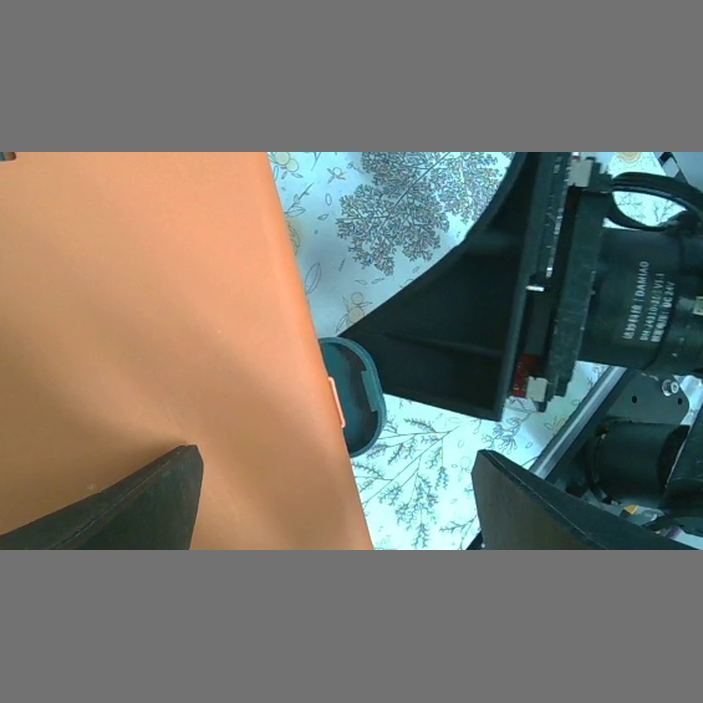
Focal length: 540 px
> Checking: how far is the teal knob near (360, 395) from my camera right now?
22.3 cm.
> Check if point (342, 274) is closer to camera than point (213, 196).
No.
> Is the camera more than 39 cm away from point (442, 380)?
No.
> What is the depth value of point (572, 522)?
9.0 cm.
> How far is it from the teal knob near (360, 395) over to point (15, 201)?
13.6 cm.
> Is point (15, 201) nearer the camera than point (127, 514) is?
No.
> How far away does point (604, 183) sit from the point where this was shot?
19.2 cm.
